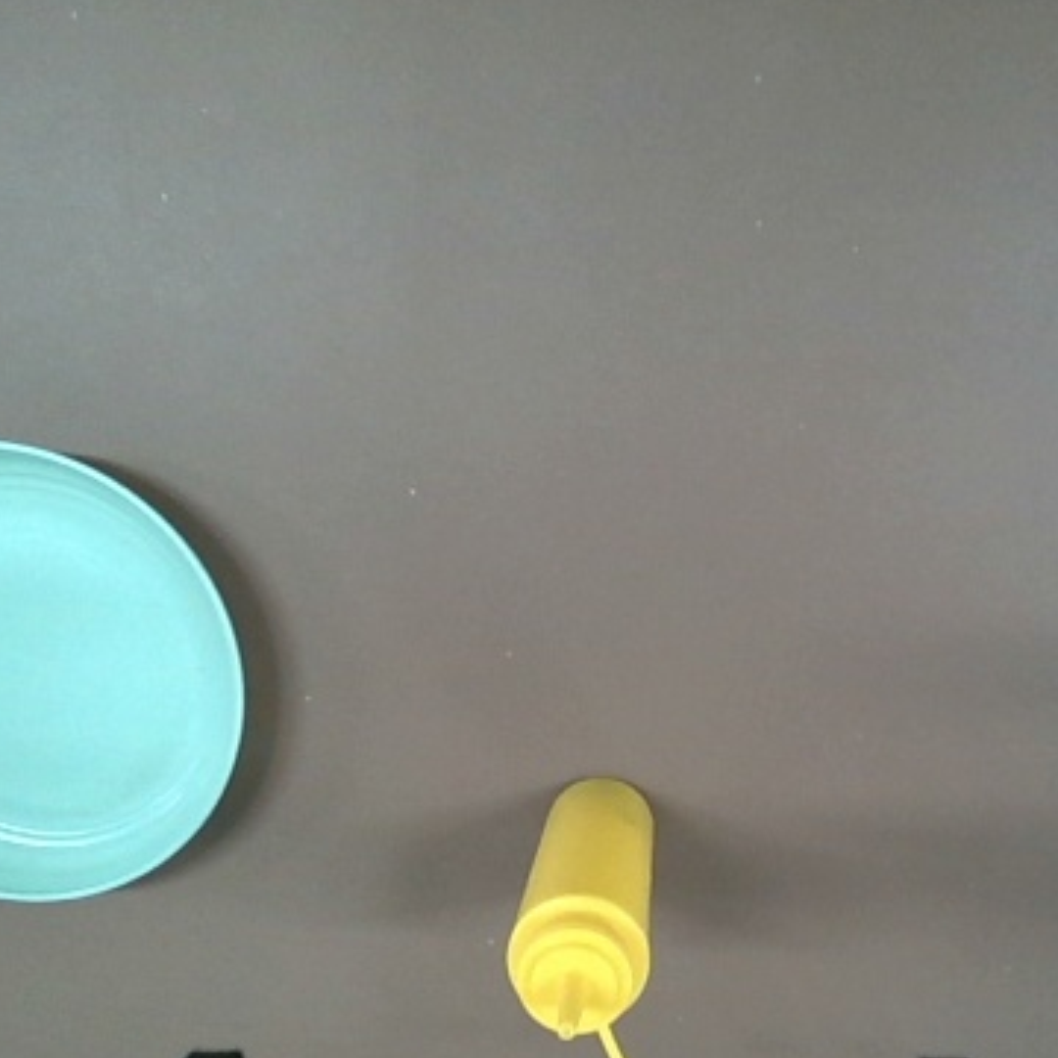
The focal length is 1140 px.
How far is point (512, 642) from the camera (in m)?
0.494
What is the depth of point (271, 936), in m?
0.526
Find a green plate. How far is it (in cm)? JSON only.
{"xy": [7, 665], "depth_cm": 49.1}
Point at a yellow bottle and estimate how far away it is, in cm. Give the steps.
Position in the image: (583, 941)
Opposite edges: (510, 981), (650, 967)
Apparent size = √((650 - 510)² + (981 - 967)²) = 141 px
Actual size ≈ 4.7 cm
Depth = focal length × actual size / apparent size = 1140 × 4.7 / 141 = 38.0 cm
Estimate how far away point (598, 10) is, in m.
0.437
